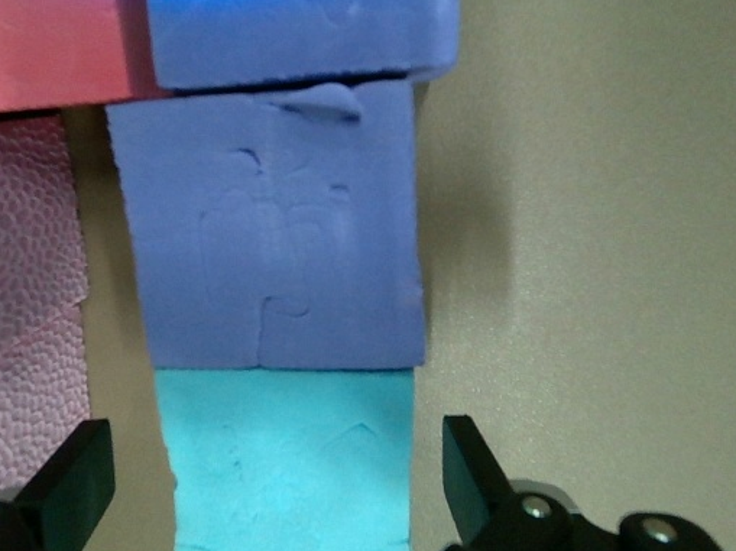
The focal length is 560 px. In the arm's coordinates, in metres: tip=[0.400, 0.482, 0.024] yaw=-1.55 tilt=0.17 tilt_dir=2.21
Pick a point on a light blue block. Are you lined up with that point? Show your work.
Light blue block: at (291, 467)
Where the gripper would land: (279, 425)
Gap right in the picture ≈ 0.010 m
Gap up in the picture ≈ 0.013 m (measured parallel to the ground, though from here the point appears below the landing spot)
Picture right, in the arm's axes = (cos(yaw), sin(yaw)) = (cos(-1.55), sin(-1.55)) = (0.021, -1.000)
Picture up, in the arm's axes = (-sin(yaw), cos(yaw)) = (1.000, 0.021)
Move = gap right × picture right + gap up × picture up = 0.010 × (0.021, -1.000) + 0.013 × (1.000, 0.021) = (0.013, -0.010) m
Goal = tip + move = (0.400, 0.482) + (0.013, -0.010) = (0.413, 0.472) m
Length of the move = √(0.013² + (-0.010)²) = 0.016 m
Lined up (within 0.02 m)? 0.016 < 0.02, so yes
